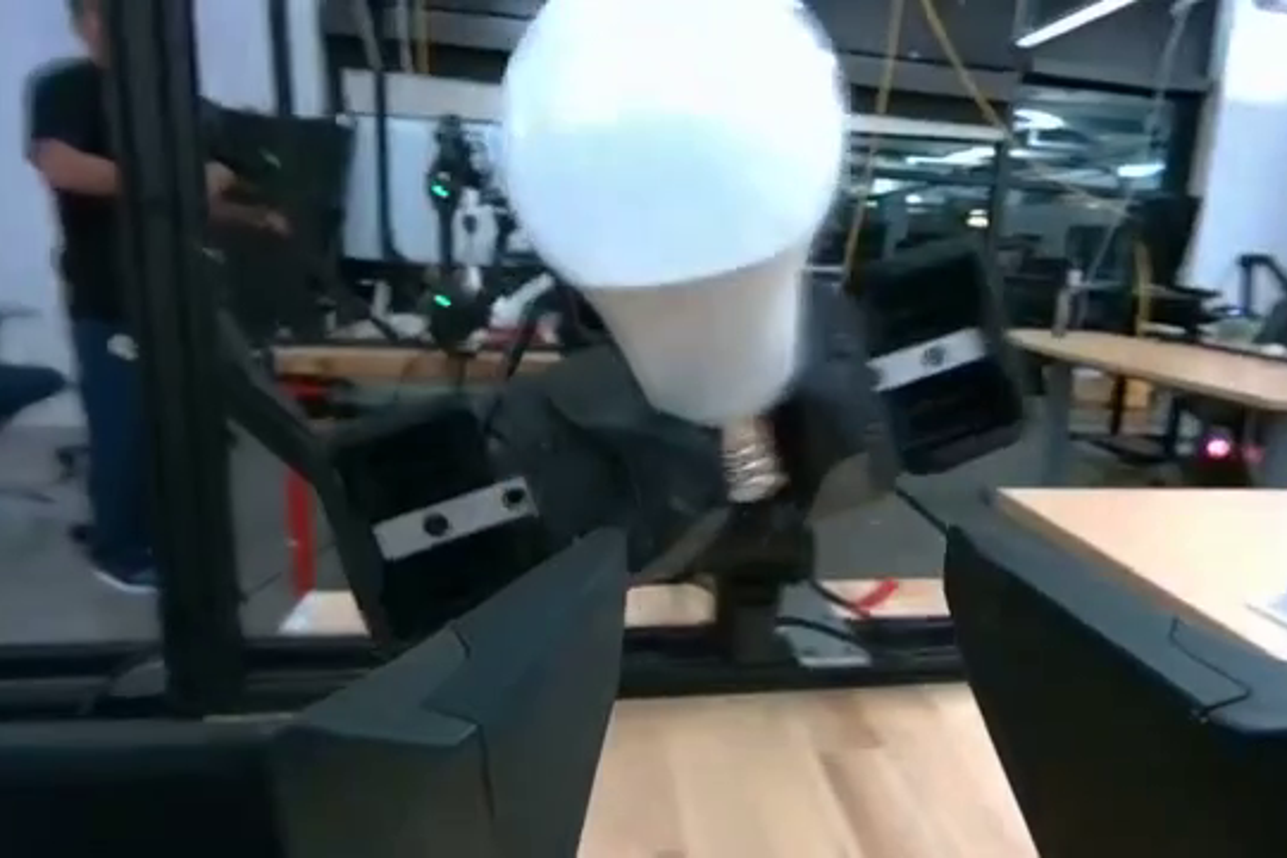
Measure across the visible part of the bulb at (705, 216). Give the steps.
Actual size ≈ 5.0 cm
Endpoints: (518, 216), (825, 216)
Size in the image = 825 − 518 = 307 px
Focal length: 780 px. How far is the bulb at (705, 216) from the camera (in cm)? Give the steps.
Depth = focal length × actual size / size in the image = 780 × 5.0 / 307 = 12.7 cm
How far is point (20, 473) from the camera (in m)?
2.887
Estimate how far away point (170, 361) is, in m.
0.443
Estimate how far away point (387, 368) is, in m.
1.806
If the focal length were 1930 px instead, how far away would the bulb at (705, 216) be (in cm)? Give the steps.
Depth = focal length × actual size / size in the image = 1930 × 5.0 / 307 = 31.4 cm
